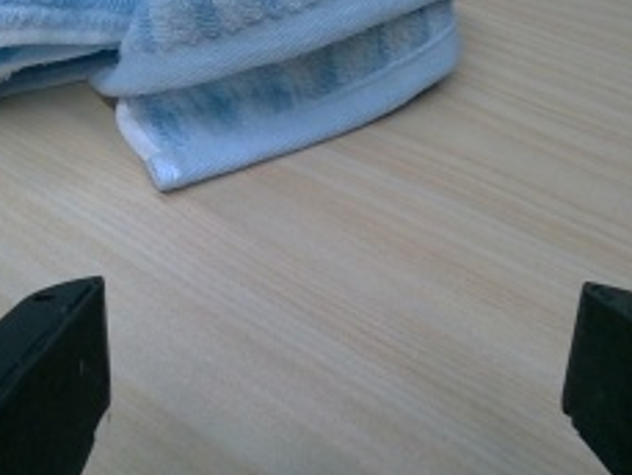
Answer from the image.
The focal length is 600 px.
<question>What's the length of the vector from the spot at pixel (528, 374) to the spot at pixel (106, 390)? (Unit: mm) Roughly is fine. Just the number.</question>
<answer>104</answer>
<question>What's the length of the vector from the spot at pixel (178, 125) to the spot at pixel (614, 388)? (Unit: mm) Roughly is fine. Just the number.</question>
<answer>144</answer>
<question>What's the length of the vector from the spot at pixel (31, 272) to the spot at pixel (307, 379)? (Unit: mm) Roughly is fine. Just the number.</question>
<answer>79</answer>
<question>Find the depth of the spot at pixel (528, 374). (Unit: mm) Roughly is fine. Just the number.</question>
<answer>151</answer>
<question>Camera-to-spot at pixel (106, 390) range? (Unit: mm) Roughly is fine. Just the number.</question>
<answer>93</answer>
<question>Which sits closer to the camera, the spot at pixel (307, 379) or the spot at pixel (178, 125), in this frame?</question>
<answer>spot at pixel (307, 379)</answer>
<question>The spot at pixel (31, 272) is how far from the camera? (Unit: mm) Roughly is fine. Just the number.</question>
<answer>156</answer>
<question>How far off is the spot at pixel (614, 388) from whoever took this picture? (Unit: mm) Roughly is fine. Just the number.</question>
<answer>83</answer>
